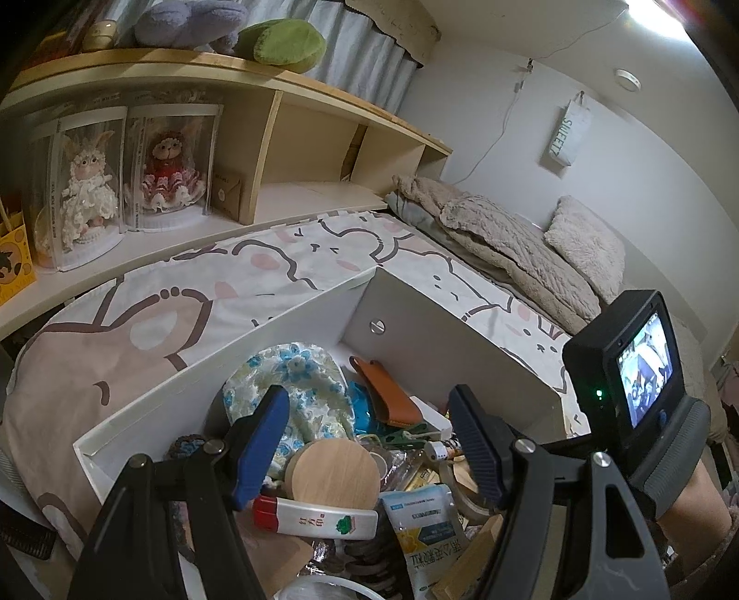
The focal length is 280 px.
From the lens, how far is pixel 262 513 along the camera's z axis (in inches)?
4.91

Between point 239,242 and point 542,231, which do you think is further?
point 542,231

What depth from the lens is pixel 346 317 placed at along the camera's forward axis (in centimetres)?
32.3

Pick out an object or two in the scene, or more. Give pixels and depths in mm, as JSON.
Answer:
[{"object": "lid", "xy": [333, 476], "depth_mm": 164}, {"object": "tube", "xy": [319, 515], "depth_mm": 139}]

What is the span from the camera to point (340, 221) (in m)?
0.658

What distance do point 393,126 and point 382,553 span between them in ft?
2.758

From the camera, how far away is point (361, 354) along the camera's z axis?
0.355m

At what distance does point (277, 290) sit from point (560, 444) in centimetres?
37.0

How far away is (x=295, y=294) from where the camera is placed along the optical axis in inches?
15.42

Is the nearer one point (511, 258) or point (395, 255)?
point (395, 255)

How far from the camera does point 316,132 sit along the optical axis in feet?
2.483

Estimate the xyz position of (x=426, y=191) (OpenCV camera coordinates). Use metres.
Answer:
(0.201, -0.424, 0.879)

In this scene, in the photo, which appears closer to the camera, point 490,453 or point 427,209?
point 490,453

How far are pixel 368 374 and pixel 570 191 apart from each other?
123.5cm

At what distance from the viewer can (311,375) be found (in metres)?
0.191

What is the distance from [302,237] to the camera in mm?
534

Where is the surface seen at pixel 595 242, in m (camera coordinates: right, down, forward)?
(0.850, -0.275, 0.772)

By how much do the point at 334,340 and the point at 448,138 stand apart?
4.013 feet
